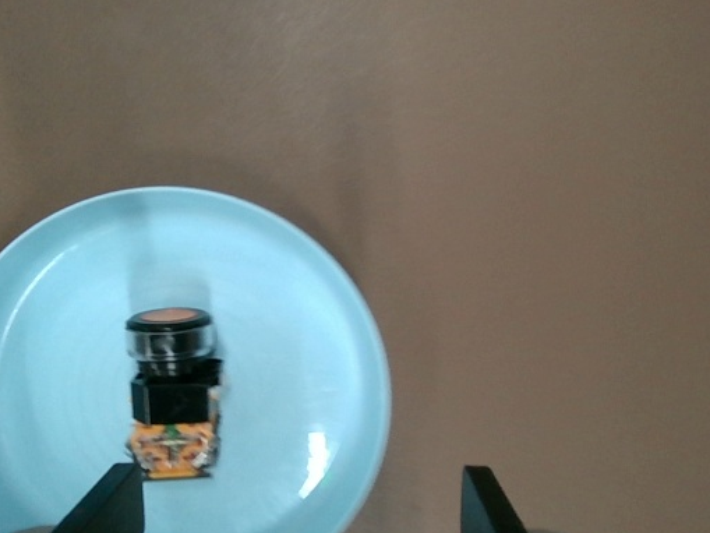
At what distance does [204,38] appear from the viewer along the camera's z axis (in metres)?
0.234

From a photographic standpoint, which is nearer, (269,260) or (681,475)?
(269,260)

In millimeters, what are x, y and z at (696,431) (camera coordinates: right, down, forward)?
(180, 87, 285)

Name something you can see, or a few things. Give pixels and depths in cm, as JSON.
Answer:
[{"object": "orange switch", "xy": [172, 394], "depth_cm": 21.3}]

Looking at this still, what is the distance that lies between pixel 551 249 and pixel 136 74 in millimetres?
206

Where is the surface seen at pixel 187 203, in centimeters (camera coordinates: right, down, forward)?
(-7.1, -2.7, 22.6)

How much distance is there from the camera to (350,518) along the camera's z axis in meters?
0.240

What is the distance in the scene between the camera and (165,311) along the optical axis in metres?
0.227

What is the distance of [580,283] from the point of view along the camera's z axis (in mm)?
269

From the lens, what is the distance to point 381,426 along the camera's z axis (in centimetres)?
24.0

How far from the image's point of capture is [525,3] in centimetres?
25.4

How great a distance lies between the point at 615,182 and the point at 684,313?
7.7cm

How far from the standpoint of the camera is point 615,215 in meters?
0.269

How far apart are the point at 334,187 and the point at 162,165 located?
7.6cm

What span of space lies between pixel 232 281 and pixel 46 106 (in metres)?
0.107

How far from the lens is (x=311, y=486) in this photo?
0.815 ft
